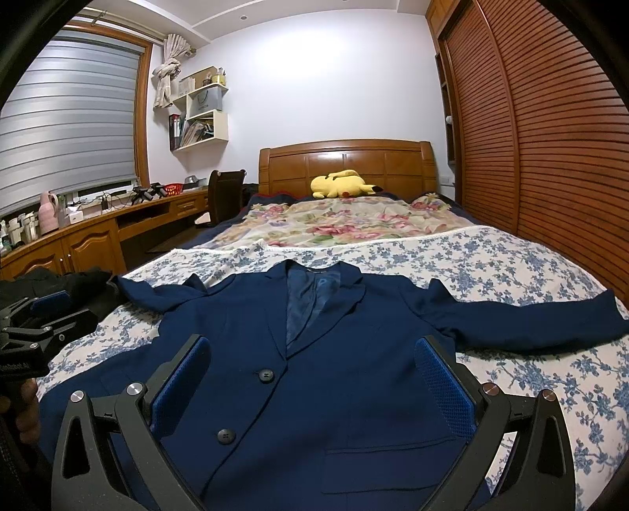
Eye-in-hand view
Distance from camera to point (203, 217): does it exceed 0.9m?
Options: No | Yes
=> Yes
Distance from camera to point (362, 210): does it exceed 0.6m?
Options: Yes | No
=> Yes
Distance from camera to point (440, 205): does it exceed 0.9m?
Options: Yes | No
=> Yes
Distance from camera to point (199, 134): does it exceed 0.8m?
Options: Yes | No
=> Yes
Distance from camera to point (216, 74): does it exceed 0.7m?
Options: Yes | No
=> Yes
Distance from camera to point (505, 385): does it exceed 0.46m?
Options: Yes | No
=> No
